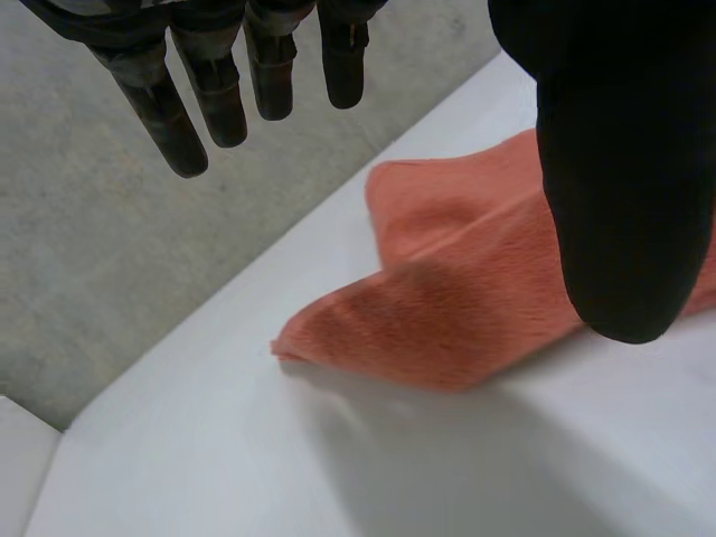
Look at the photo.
Q: For the log: distance between the surface at 69,87 and the surface at 85,510 (centimeters)?
A: Approx. 43.3 cm
Q: nearer the camera? the surface at 85,510 or the surface at 69,87
A: The surface at 85,510
Q: What is the direct line distance between the surface at 332,182 and the surface at 446,498 (centimeters)?
A: Approx. 50.7 cm
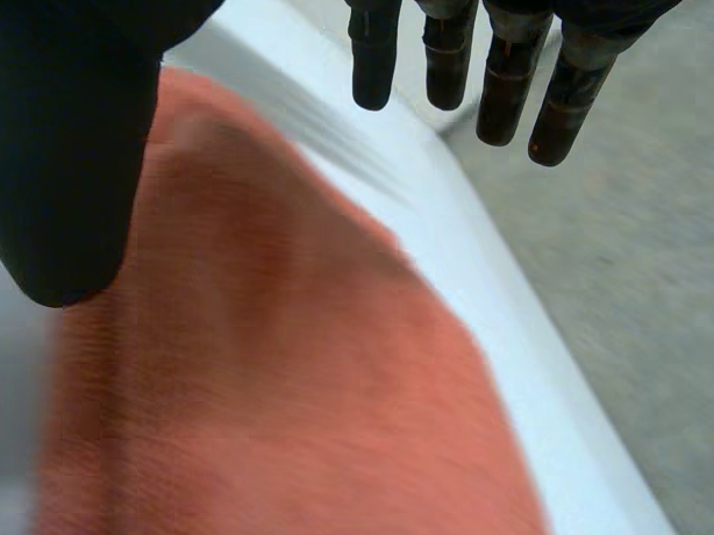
Q: For the log: distance between the surface at 571,347 and the surface at 530,270 (centimeters)?
A: Approx. 12.2 cm
Q: nearer the camera? the surface at 664,434 or the surface at 612,244
A: The surface at 664,434
Q: What is the direct line distance between the surface at 652,152 and the surface at 683,216 (centimeters)?
A: Approx. 9.8 cm
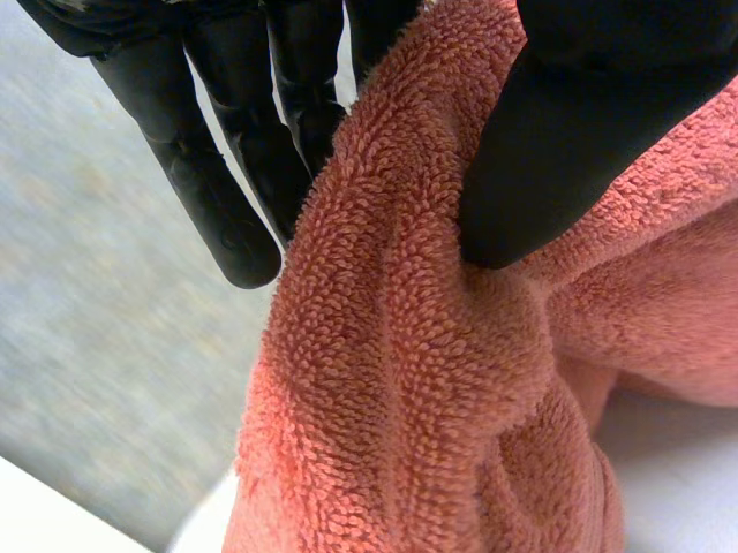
Q: For the log: distance between the surface at 181,318 and the surface at 102,158 (centimeters)?
A: Approx. 23.3 cm
Q: What is the direct line distance between the surface at 9,130 and the surface at 153,326 (centimeters)?
A: Approx. 29.4 cm
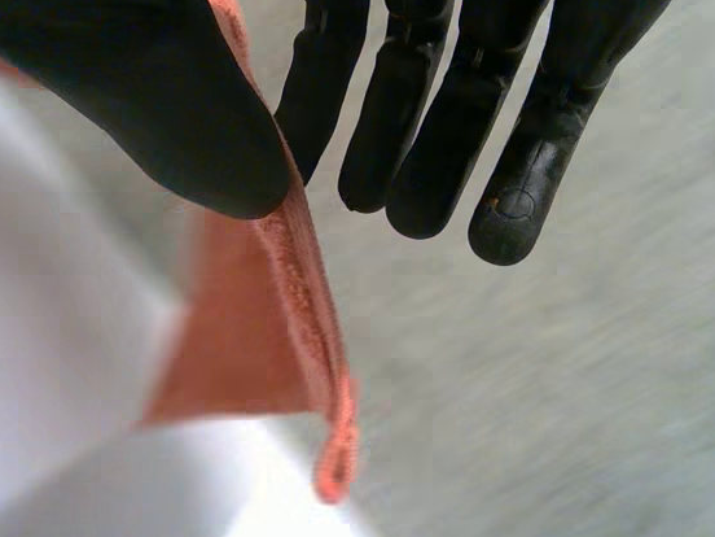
Q: For the log: distance between the surface at 488,507 and the surface at 289,34 (centimeters)?
A: Approx. 62.3 cm
Q: What is the direct line distance between the surface at 438,448 and the surface at 80,262 (centimeters)?
A: Approx. 48.5 cm
